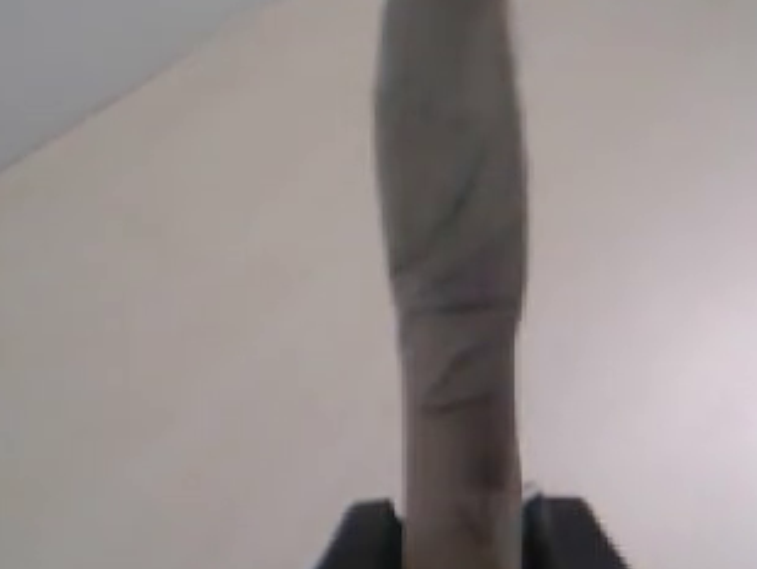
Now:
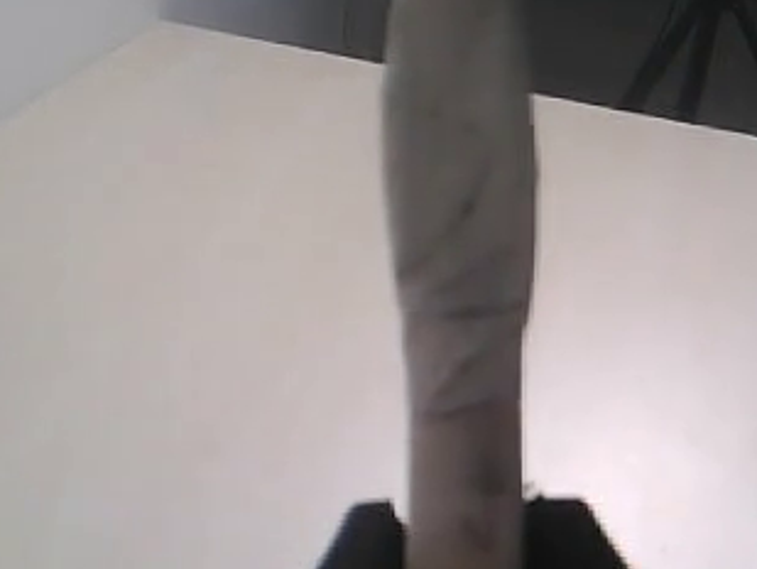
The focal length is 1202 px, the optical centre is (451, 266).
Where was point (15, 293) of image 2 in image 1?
[358, 108]
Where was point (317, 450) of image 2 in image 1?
[622, 262]
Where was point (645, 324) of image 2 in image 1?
out of view
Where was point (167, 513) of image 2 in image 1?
hidden
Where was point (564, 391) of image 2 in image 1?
out of view
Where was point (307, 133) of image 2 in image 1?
out of view
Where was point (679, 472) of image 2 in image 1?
out of view
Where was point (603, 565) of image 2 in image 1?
on the gripper
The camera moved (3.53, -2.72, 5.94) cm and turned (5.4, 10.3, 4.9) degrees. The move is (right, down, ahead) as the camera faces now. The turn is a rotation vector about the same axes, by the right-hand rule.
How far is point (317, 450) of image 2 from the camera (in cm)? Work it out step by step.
Match in image 1: (622, 262)
Lens distortion: small
Without the rotation = (622, 262) rotated by (-5.4, -10.3, -4.9) degrees = (409, 370)
Parallax in x = 409 - 317 = 92 px
Pixels from centre = 409 - 451 = -42 px
Depth = (focal length * move right - pixels from centre * move ahead) / parallax = (1202 * 3.53 - (-42) * 5.94) / 92 = (4243.06 - (-249.48)) / 92 = 4492.54 / 92 = 48.8 cm
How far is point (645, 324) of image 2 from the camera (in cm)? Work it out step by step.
Match in image 1: out of view, so can't triangulate
Depth ~ 62.0 cm
